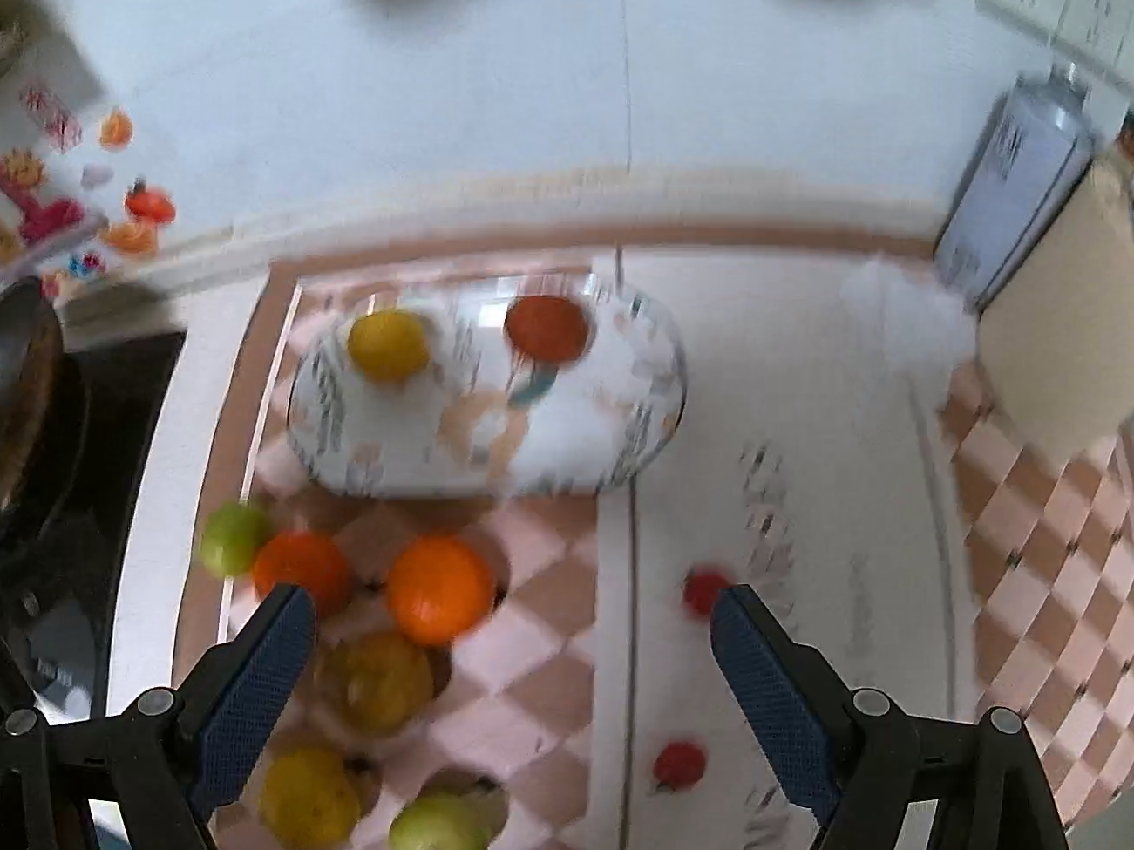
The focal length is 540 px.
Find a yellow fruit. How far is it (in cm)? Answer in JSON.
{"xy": [385, 343], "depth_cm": 34.3}
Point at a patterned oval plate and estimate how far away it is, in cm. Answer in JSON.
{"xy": [487, 421], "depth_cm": 35.8}
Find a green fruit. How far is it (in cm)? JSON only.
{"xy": [235, 532], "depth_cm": 31.1}
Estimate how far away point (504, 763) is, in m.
0.275
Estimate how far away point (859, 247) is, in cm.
37.7
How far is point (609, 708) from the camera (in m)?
0.280
